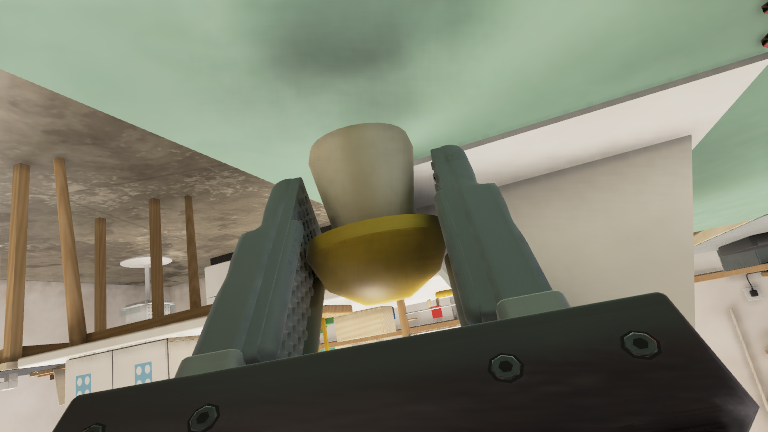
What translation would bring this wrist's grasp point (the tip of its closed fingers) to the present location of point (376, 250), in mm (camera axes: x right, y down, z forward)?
(1, 15, -40)

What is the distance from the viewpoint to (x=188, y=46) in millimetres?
123

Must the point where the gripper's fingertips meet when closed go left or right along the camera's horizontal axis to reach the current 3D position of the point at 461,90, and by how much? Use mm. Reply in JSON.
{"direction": "right", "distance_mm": 34}

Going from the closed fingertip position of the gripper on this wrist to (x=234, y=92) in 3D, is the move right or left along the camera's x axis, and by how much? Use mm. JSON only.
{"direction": "left", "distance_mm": 47}

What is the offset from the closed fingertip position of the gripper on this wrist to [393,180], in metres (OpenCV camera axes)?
(0.006, -0.004, -0.027)

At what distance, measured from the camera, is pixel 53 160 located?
1.722 meters

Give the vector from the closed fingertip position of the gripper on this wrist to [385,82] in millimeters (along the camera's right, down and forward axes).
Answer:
(4, -42, 4)

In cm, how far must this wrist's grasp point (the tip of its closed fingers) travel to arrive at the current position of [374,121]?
4.6

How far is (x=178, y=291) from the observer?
15.109 feet

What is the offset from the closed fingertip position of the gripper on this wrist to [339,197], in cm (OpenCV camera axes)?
(-0.9, 0.1, -2.7)

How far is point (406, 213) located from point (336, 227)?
0.021m

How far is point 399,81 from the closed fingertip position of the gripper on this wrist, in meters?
0.043

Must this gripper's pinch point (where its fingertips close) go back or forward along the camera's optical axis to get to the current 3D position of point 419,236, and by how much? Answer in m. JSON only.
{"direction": "back", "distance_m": 0.037}

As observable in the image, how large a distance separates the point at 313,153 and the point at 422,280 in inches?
1.96

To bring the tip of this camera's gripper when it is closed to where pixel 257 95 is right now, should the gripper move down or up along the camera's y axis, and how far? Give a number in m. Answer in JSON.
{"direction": "up", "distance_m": 0.035}

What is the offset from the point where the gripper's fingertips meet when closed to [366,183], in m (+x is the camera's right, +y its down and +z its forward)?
(-0.002, -0.003, -0.029)

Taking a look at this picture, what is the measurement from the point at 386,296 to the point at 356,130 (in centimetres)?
4.8

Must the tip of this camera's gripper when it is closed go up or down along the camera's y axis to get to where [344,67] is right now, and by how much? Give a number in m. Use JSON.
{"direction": "up", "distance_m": 0.043}

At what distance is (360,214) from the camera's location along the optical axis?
124mm

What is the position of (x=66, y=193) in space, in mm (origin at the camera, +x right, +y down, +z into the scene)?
(-1229, -87, 1698)
